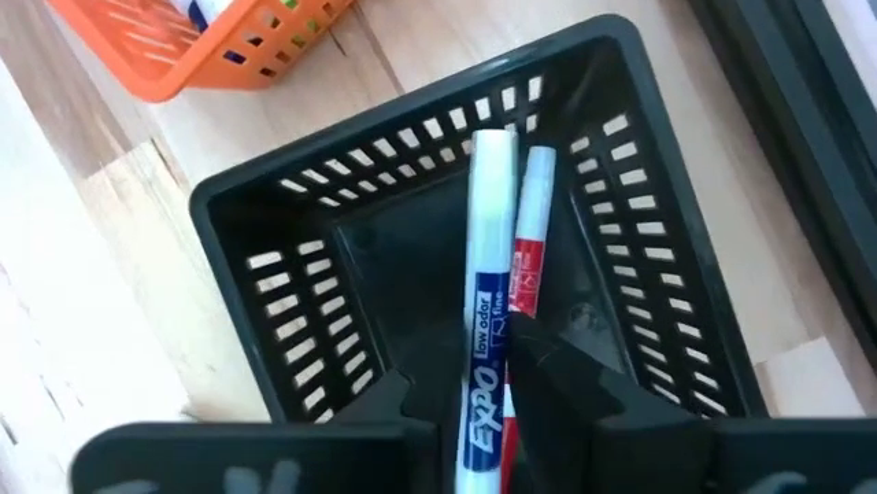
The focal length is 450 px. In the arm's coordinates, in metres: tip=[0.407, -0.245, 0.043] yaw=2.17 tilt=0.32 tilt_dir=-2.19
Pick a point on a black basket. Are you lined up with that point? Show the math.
Black basket: at (330, 221)
Going straight down, the gripper lands at: (483, 323)
Gap right in the picture ~ -0.053 m
Gap up in the picture ~ 0.025 m
Picture right, in the arm's axes = (cos(yaw), sin(yaw)) = (cos(2.17), sin(2.17)) = (-0.564, 0.826)
Picture up, in the arm's axes = (-sin(yaw), cos(yaw)) = (-0.826, -0.564)
Move = gap right * picture right + gap up * picture up = -0.053 * (-0.564, 0.826) + 0.025 * (-0.826, -0.564) = (0.009, -0.058) m
Target = tip + move = (0.407, -0.245) + (0.009, -0.058) = (0.416, -0.303) m
Distance to move = sqrt(0.009**2 + (-0.058)**2) = 0.059 m
Lined up (within 0.02 m)? 0.059 >= 0.02, so no
